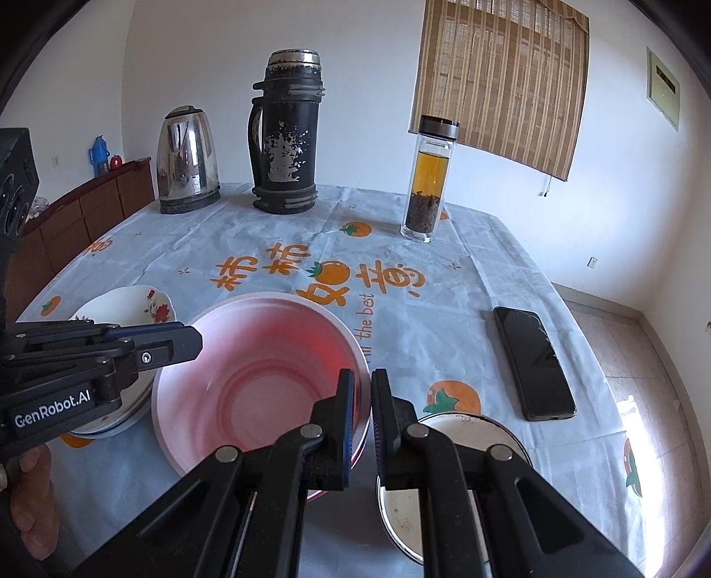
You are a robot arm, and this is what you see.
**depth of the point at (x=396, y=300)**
32.3 cm

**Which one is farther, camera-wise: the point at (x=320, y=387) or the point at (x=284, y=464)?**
The point at (x=320, y=387)

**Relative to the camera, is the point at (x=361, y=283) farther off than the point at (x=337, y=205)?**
No

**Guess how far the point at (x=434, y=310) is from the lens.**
31.8 cm

